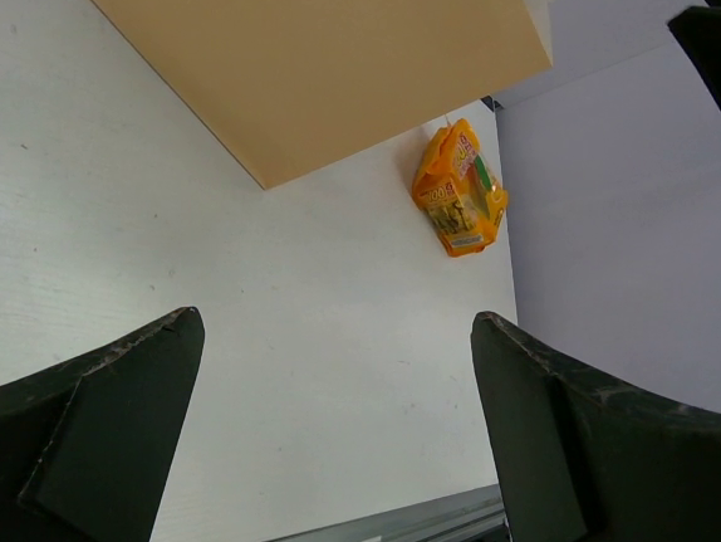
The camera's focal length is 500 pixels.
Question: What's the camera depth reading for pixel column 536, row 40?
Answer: 11.2 inches

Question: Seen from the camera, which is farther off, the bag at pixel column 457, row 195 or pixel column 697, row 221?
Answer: pixel column 697, row 221

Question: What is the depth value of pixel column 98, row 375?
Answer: 3.6 inches

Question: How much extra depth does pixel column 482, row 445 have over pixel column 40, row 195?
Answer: 14.8 inches

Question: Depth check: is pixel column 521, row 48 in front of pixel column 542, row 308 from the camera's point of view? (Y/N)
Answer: Y

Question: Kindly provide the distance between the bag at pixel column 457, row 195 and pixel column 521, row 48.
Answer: 14.0 inches

